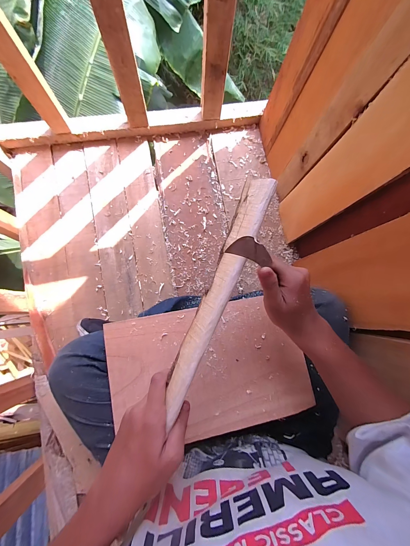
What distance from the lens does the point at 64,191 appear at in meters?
0.651

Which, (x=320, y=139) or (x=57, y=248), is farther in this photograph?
(x=57, y=248)

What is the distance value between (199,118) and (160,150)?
142 mm

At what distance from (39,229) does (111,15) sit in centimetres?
48.9

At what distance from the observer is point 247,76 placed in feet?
7.040

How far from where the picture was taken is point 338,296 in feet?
1.533

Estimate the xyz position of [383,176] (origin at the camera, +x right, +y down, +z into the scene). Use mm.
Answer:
(256, -139, 334)

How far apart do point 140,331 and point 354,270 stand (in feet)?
1.291

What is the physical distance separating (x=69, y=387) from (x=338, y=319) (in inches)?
18.77

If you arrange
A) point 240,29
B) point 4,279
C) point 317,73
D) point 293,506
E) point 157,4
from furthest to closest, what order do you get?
point 240,29 → point 157,4 → point 4,279 → point 317,73 → point 293,506

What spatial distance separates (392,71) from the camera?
298 mm

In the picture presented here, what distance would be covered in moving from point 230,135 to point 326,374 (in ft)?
2.208

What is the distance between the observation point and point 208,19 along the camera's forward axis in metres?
0.443

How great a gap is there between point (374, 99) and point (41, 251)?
76.0cm

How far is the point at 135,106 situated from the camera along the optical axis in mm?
585

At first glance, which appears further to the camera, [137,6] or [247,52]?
[247,52]

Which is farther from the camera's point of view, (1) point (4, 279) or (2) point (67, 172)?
(1) point (4, 279)

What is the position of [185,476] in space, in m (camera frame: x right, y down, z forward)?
(-0.028, 0.297, 0.341)

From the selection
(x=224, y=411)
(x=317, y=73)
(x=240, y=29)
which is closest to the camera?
(x=224, y=411)

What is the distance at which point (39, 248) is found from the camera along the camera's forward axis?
625 mm

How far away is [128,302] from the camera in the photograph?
621mm

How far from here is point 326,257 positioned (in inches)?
19.06

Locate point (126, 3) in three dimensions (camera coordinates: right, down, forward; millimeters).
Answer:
(-351, -1202, 1045)
